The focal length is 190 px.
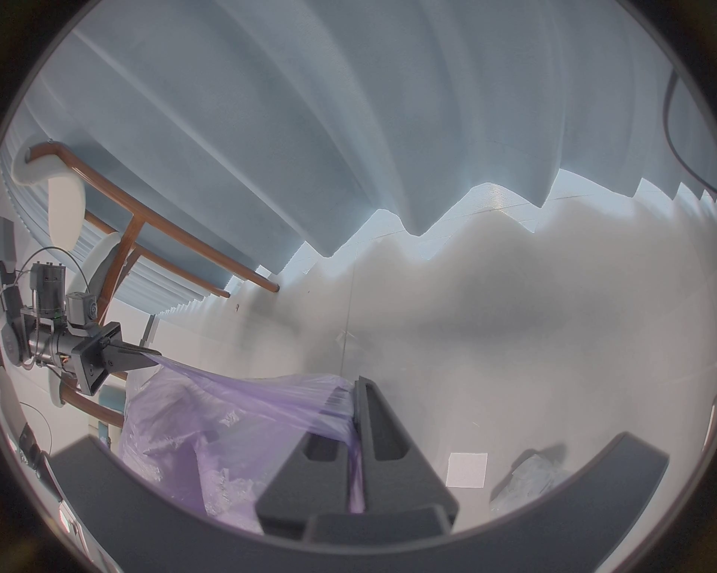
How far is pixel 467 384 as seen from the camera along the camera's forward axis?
214 millimetres

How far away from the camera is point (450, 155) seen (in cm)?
24.5

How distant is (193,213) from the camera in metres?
0.311

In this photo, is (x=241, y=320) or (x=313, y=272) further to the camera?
(x=241, y=320)

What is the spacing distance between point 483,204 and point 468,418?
0.353 m

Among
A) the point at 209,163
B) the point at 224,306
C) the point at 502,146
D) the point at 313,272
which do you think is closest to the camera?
the point at 502,146

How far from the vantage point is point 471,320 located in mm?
247

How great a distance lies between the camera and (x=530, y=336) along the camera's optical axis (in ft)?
0.638

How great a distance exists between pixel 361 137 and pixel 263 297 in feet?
1.636

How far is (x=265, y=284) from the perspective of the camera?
0.497 m

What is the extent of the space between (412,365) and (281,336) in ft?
1.034

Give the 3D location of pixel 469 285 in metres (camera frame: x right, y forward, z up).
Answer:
(0.170, 0.268, 0.002)

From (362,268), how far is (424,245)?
0.131 meters

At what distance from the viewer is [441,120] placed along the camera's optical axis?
199mm

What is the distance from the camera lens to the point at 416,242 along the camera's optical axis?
1.155 feet

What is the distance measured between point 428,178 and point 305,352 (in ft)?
1.260

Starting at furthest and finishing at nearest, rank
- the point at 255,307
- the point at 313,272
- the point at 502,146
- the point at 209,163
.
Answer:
the point at 255,307
the point at 313,272
the point at 209,163
the point at 502,146

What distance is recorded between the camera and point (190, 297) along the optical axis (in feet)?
2.831

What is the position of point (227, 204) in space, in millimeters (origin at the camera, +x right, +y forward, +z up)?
(-275, 340, 174)

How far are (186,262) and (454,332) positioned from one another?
81.3 centimetres

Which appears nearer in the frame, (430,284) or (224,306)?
(430,284)

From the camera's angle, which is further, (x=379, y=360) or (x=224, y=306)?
(x=224, y=306)

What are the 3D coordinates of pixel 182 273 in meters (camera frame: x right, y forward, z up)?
(-0.634, 0.548, 0.048)
